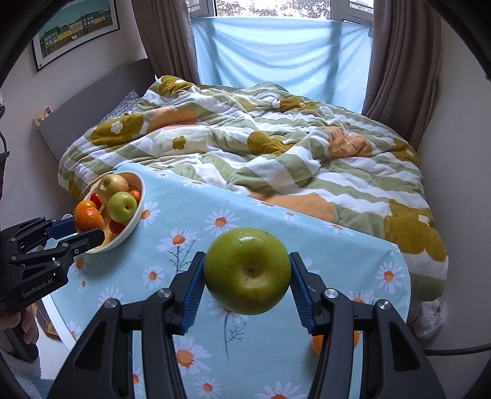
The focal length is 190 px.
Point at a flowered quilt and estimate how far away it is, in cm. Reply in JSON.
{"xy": [266, 140], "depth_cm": 65.9}
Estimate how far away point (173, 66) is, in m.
1.10
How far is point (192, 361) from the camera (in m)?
0.18
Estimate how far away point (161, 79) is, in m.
0.90
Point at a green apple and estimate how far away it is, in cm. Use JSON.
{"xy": [248, 268], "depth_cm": 9.2}
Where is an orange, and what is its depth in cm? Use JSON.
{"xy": [87, 216], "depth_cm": 13.9}
